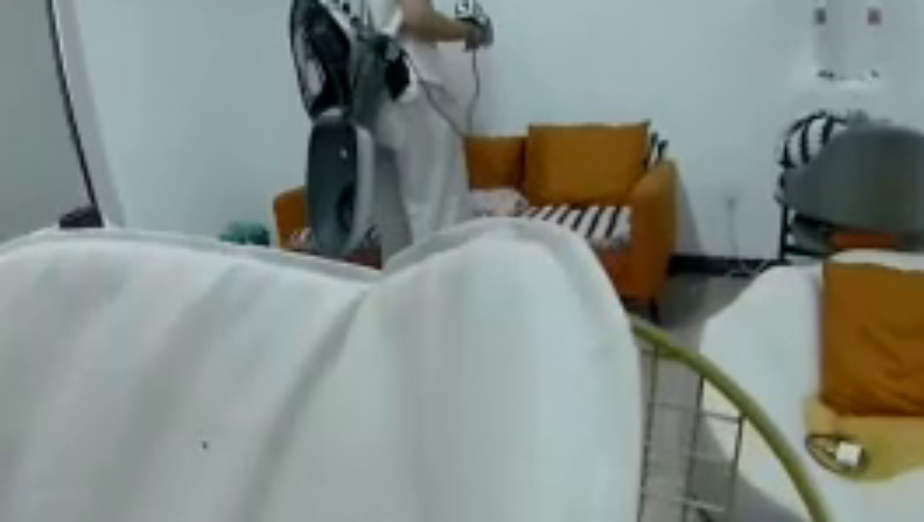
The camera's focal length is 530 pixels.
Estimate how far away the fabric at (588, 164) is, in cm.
225.4
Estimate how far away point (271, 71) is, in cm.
282.6
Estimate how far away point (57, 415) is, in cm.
16.0
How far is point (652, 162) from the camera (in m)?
2.11
